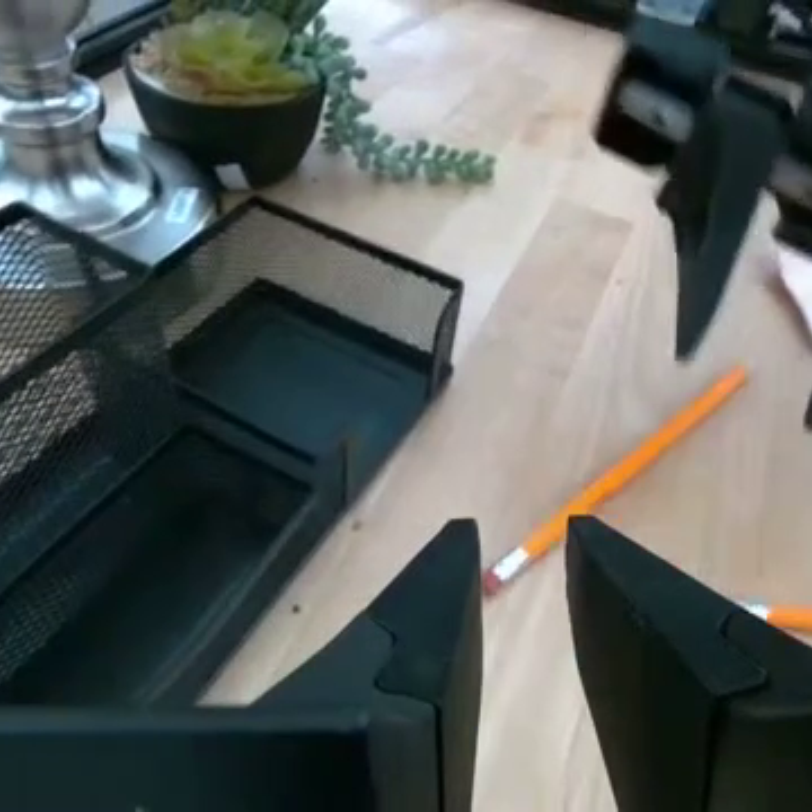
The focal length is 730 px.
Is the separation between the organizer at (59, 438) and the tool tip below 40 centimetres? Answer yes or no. Yes.
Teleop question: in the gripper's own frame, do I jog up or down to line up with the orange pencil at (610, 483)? Down.
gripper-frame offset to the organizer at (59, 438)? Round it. Left: 12 centimetres, then down: 2 centimetres, then forward: 9 centimetres.
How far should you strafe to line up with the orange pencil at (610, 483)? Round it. Right: 5 centimetres.
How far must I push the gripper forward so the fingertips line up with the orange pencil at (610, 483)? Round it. 17 centimetres.
